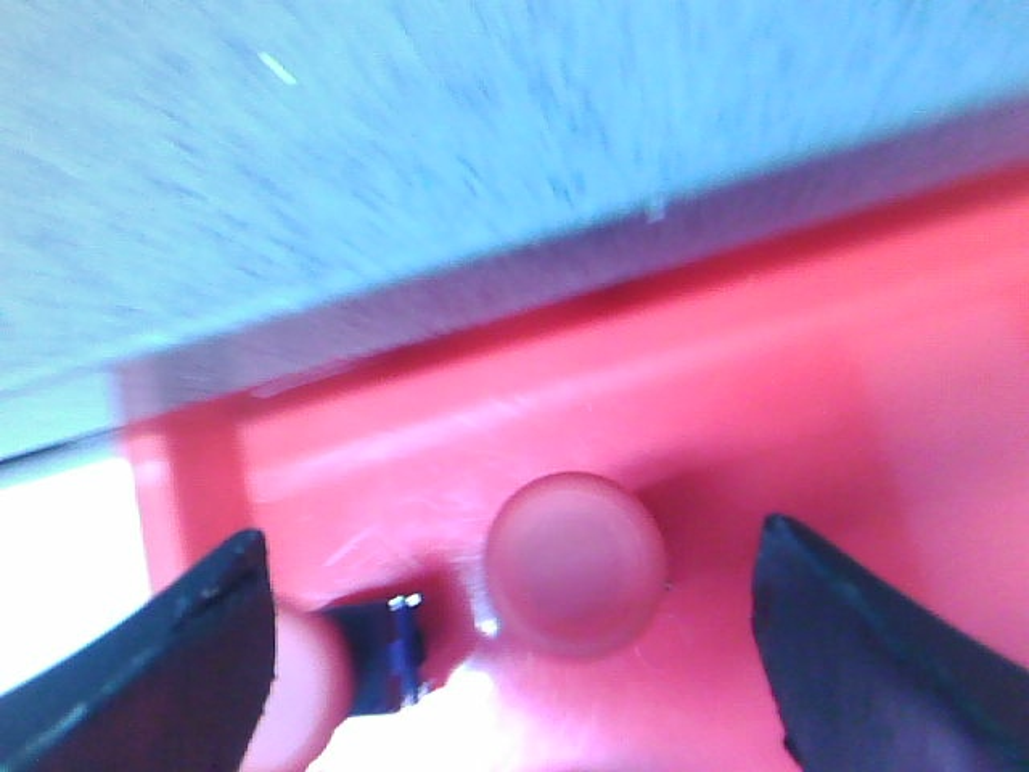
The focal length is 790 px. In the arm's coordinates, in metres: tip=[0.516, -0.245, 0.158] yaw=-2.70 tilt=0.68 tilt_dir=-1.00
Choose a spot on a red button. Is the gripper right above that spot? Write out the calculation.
Red button: at (576, 560)
Going straight down, the gripper lands at: (554, 596)
Offset right in the image ≈ 0.004 m
Offset up in the image ≈ 0.007 m
Image right, in the arm's axes = (cos(yaw), sin(yaw)) = (cos(-2.70), sin(-2.70)) = (-0.904, -0.427)
Image up, in the arm's axes = (-sin(yaw), cos(yaw)) = (0.427, -0.904)
Move = offset right × image right + offset up × image up = 0.004 × (-0.904, -0.427) + 0.007 × (0.427, -0.904) = (-0.001, -0.008) m
Target = tip + move = (0.516, -0.245) + (-0.001, -0.008) = (0.515, -0.253) m
Length of the move = √((-0.001)² + (-0.008)²) = 0.008 m
Lined up (within 0.02 m)? 0.008 < 0.02, so yes
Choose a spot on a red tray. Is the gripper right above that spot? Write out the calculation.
Red tray: at (806, 386)
Going straight down, the gripper lands at: (554, 596)
Offset right in the image ≈ 0.073 m
Offset up in the image ≈ 0.061 m
Image right, in the arm's axes = (cos(yaw), sin(yaw)) = (cos(-2.70), sin(-2.70)) = (-0.904, -0.427)
Image up, in the arm's axes = (-sin(yaw), cos(yaw)) = (0.427, -0.904)
Move = offset right × image right + offset up × image up = 0.073 × (-0.904, -0.427) + 0.061 × (0.427, -0.904) = (-0.040, -0.086) m
Target = tip + move = (0.516, -0.245) + (-0.040, -0.086) = (0.476, -0.331) m
Length of the move = √((-0.040)² + (-0.086)²) = 0.095 m
Lined up (within 0.02 m)? 0.095 ≥ 0.02, so no
